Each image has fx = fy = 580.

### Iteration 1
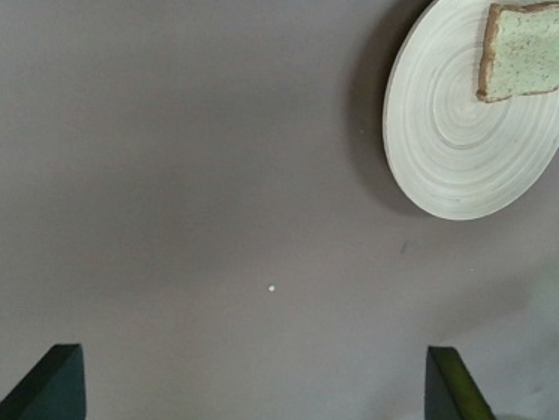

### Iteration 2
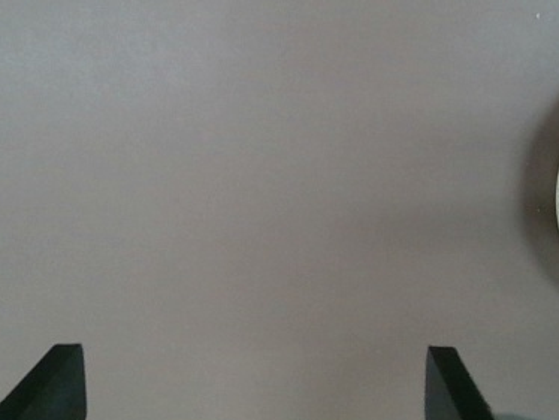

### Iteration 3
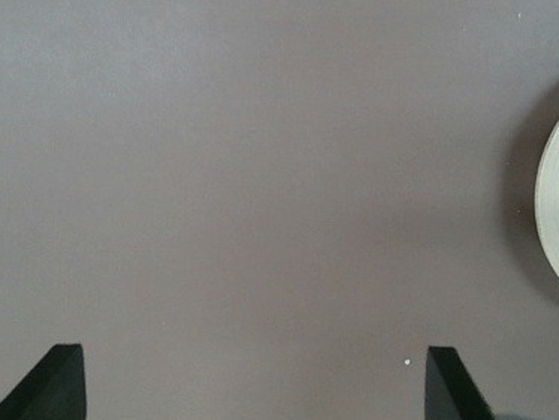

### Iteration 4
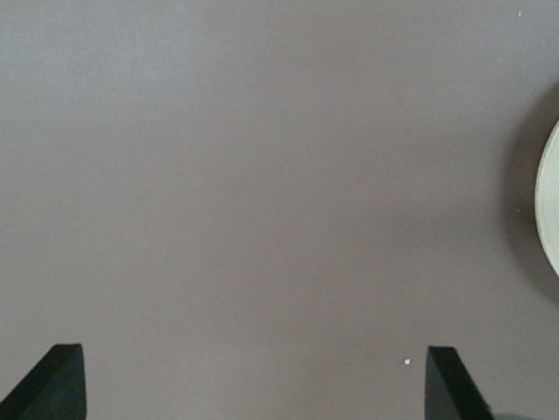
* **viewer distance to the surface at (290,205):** 62.2cm
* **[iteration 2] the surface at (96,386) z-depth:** 67.7cm
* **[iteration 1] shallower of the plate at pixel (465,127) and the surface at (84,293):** the surface at (84,293)
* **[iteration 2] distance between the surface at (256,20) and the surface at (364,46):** 11.5cm
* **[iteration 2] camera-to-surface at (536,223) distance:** 62.4cm
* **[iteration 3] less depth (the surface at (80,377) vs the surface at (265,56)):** the surface at (80,377)
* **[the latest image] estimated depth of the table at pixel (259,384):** 66.8cm
